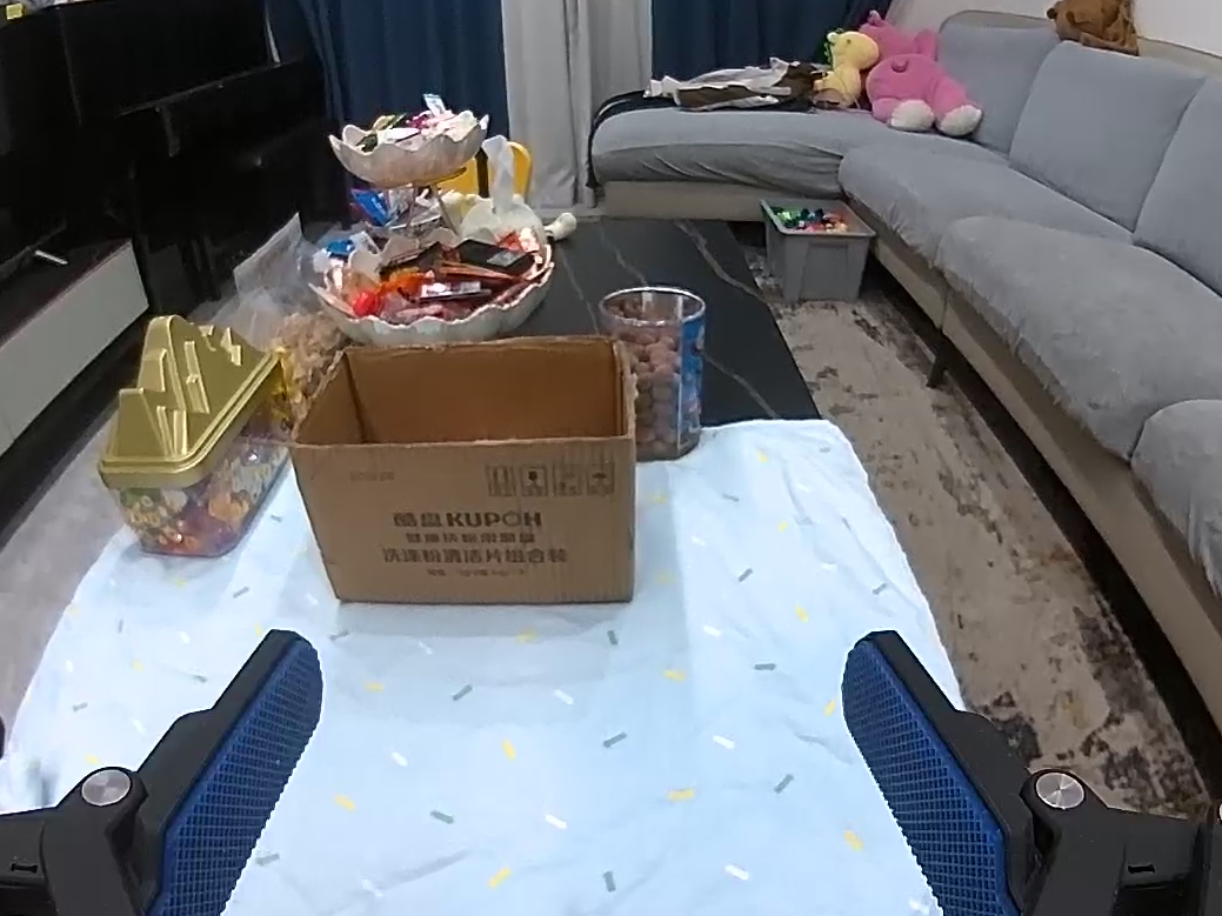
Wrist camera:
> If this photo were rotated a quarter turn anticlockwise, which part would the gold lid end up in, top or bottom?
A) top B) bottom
B)
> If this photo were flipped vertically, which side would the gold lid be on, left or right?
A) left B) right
A)
